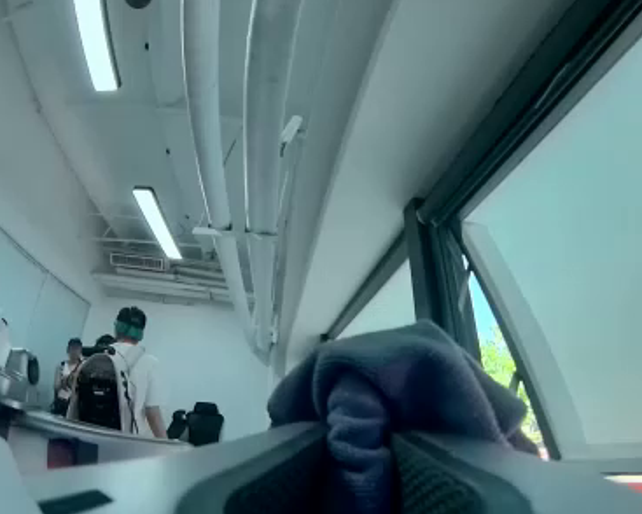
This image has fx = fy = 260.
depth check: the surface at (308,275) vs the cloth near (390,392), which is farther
the surface at (308,275)

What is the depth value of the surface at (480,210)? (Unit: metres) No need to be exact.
0.68 metres

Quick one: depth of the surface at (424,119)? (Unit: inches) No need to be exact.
23 inches

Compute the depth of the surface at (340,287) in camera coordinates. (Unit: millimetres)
1412 millimetres

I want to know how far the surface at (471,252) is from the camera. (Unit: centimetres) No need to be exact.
67 centimetres

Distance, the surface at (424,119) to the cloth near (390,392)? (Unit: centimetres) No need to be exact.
67 centimetres

